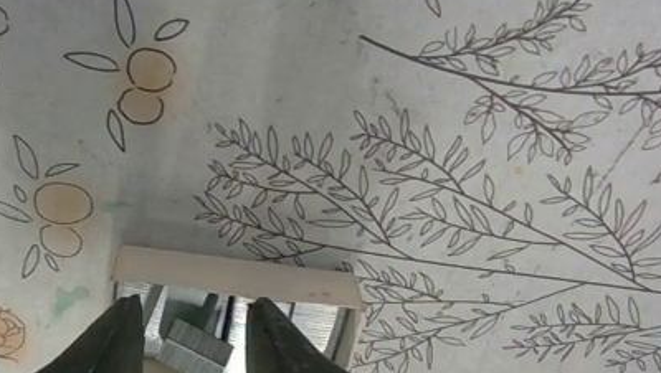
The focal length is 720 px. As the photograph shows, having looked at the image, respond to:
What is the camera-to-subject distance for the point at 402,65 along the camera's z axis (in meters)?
0.14

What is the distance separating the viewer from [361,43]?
14.1 cm

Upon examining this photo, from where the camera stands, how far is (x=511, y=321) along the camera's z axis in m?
0.18

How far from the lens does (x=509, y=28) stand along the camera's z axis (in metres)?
0.14

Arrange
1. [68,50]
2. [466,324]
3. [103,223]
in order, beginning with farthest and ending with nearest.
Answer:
1. [466,324]
2. [103,223]
3. [68,50]

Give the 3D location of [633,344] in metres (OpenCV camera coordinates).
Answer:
(0.073, 0.039, 0.190)

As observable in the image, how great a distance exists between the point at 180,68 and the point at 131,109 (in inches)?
0.53

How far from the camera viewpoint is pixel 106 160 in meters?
0.14

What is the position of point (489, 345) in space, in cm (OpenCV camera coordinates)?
(3.8, 4.0, 18.5)

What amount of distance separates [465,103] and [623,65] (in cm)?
3.0

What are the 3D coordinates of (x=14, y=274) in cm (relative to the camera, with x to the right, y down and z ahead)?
(-7.3, 2.0, 15.6)

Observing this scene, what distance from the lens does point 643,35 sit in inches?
5.84

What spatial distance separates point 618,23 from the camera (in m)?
0.15

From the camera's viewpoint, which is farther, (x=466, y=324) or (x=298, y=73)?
(x=466, y=324)

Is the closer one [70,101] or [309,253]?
[70,101]

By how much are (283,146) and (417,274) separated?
0.05m

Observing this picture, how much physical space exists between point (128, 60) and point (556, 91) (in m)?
0.08

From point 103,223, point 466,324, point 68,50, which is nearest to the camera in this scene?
point 68,50

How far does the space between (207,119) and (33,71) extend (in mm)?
35

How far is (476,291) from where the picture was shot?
175 millimetres

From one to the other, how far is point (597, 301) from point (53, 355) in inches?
5.22

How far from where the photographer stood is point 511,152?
0.16 meters

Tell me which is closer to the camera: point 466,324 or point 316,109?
point 316,109
